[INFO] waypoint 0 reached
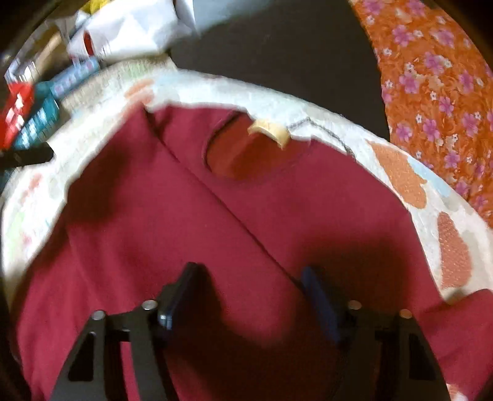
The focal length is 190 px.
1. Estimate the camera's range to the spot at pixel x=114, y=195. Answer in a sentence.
In this image, the depth of the spot at pixel x=114, y=195 is roughly 13.7cm.
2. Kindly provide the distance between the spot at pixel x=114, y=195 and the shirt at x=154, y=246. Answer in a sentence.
The vector from the spot at pixel x=114, y=195 to the shirt at x=154, y=246 has a length of 6.9cm.
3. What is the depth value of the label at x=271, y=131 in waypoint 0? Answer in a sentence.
Along the camera's viewing axis, the label at x=271, y=131 in waypoint 0 is 17.2cm out.
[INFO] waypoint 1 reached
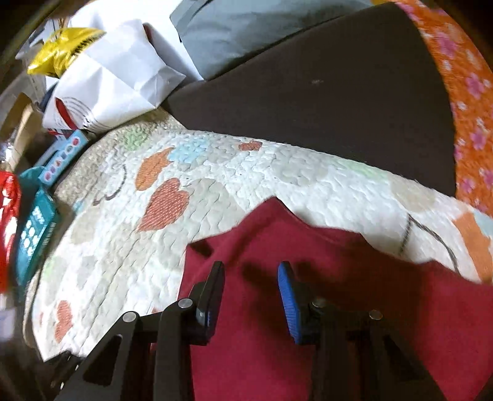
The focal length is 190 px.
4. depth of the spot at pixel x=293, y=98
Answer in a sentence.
By my estimate, the spot at pixel x=293, y=98 is 24.3cm from the camera.
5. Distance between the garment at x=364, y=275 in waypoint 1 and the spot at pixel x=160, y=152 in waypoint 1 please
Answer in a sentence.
The Euclidean distance from the garment at x=364, y=275 in waypoint 1 to the spot at pixel x=160, y=152 in waypoint 1 measures 40.4cm.
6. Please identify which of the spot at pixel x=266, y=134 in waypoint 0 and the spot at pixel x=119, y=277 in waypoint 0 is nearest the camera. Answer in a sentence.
When the spot at pixel x=266, y=134 in waypoint 0 and the spot at pixel x=119, y=277 in waypoint 0 are compared by distance to the camera, the closer is the spot at pixel x=119, y=277 in waypoint 0.
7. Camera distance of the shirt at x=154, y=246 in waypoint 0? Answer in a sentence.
The camera depth at the shirt at x=154, y=246 in waypoint 0 is 11.7cm.
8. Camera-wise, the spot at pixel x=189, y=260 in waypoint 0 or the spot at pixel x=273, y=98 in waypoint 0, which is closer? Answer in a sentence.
In the comparison between the spot at pixel x=189, y=260 in waypoint 0 and the spot at pixel x=273, y=98 in waypoint 0, the closer to the camera is the spot at pixel x=189, y=260 in waypoint 0.
